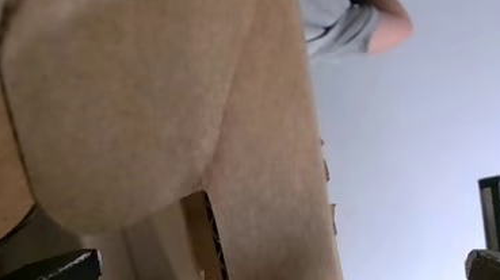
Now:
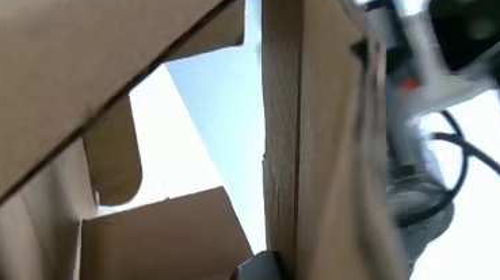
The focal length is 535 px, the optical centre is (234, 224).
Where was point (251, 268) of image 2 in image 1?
on the gripper
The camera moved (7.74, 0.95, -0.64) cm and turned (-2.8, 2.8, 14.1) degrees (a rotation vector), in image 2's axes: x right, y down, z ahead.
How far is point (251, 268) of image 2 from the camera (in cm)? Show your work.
Match in image 1: it moves with the camera, so can't triangulate
Estimated depth ≈ 8.6 cm
